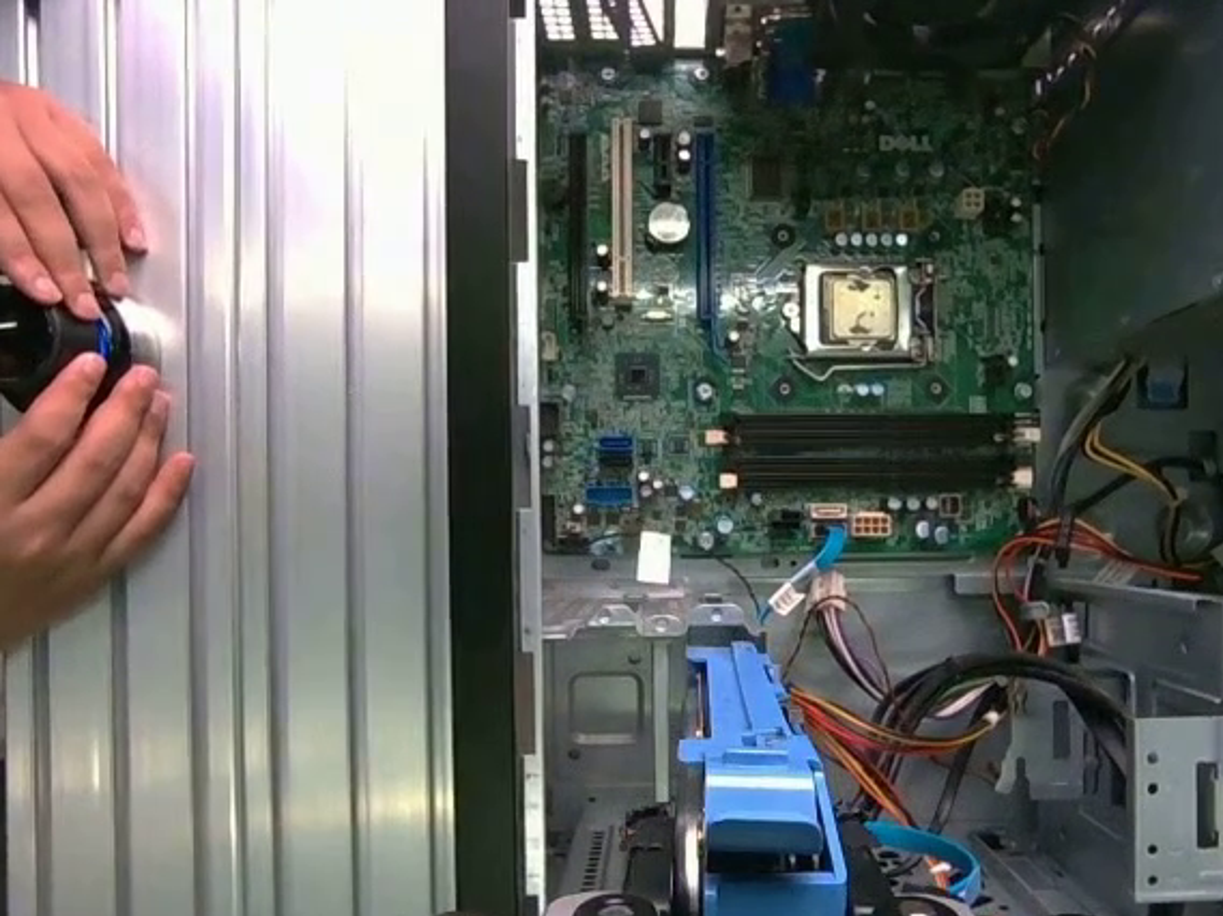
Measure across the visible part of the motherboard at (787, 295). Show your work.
True size ≈ 23.8 cm
Edges: (786, 48), (790, 551)
Apparent size = √((790 − 786)² + (551 − 48)²) = 503 px
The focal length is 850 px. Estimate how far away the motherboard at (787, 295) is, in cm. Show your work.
Distance from the camera = focal length × true size ÷ apparent size = 850 × 23.8 ÷ 503 = 40.2 cm
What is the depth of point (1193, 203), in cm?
30.6
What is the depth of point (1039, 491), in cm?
42.2
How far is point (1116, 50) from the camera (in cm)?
35.7
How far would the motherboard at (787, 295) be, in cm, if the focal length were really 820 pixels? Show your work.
Distance from the camera = focal length × true size ÷ apparent size = 820 × 23.8 ÷ 503 = 38.8 cm
